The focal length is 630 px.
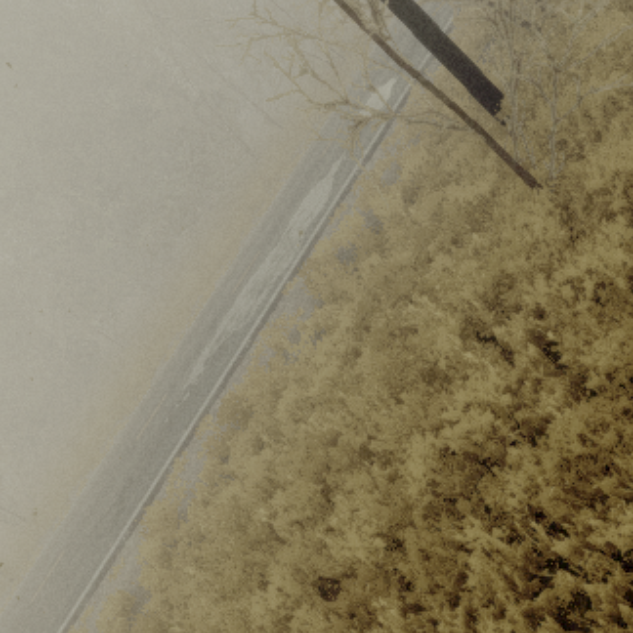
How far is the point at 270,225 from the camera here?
64.1 feet

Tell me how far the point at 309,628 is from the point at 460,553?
2392 millimetres

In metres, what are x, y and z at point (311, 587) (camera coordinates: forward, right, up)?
(6.43, -0.06, -2.91)

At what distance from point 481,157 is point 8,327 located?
2882cm

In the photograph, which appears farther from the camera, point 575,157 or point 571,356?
point 575,157

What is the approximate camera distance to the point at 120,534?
12678mm

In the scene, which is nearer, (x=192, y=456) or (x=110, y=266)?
(x=192, y=456)

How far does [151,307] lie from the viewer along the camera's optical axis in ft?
110

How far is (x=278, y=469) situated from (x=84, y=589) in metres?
6.79

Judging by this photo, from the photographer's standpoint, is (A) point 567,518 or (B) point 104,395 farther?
(B) point 104,395

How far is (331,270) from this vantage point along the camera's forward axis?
36.3ft

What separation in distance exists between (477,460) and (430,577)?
59.8 inches

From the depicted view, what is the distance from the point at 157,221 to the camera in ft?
106

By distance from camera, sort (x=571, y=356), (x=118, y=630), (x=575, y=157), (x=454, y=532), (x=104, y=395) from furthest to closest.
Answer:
(x=104, y=395) → (x=118, y=630) → (x=575, y=157) → (x=571, y=356) → (x=454, y=532)

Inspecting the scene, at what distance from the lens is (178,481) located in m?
12.1

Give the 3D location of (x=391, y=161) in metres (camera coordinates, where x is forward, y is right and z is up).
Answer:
(14.14, 1.52, 3.23)

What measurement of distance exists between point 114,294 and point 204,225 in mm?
6432

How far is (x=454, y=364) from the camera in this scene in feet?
22.8

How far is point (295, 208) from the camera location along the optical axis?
18036 millimetres

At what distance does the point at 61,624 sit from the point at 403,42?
18.3m

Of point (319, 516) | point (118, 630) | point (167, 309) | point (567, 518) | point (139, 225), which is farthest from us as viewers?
point (139, 225)
